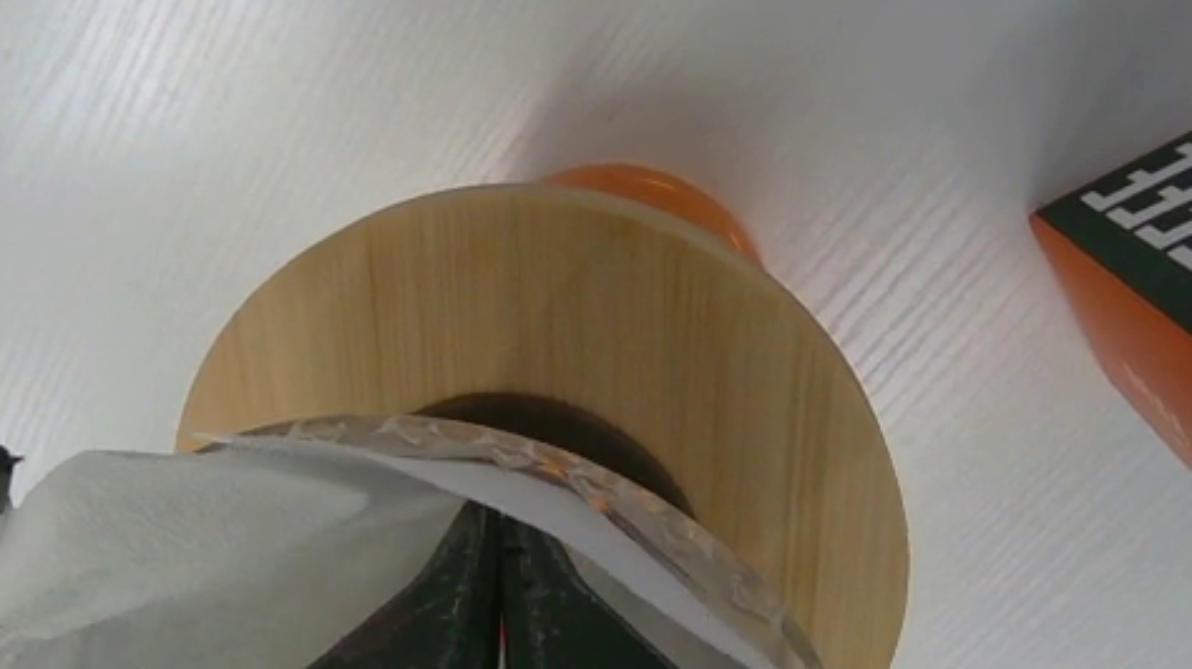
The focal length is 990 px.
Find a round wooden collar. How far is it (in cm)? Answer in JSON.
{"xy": [587, 298], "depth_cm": 14.1}
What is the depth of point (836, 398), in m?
0.139
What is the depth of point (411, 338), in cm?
14.8
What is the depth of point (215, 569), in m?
0.109
